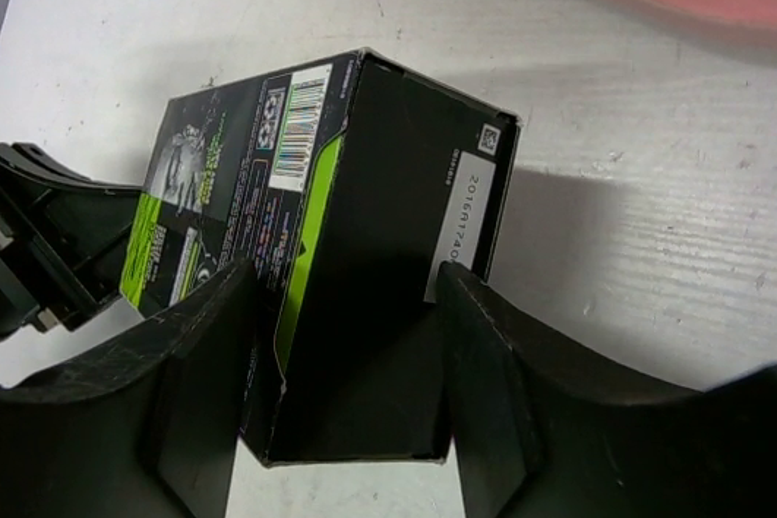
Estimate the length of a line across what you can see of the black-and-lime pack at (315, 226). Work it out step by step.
Actual size ≈ 9.4 cm
Edge pixels: (261, 459), (357, 51)
Size in the image = √((357 - 261)² + (459 - 51)²) = 419 px
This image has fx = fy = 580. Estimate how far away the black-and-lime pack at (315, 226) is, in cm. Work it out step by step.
Depth = focal length · actual size / size in the image = 580 · 9.4 / 419 = 13.0 cm
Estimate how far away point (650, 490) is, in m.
0.046
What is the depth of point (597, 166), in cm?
19.7
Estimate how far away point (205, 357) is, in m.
0.093
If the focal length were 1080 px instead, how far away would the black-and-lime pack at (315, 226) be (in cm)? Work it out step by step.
Depth = focal length · actual size / size in the image = 1080 · 9.4 / 419 = 24.2 cm
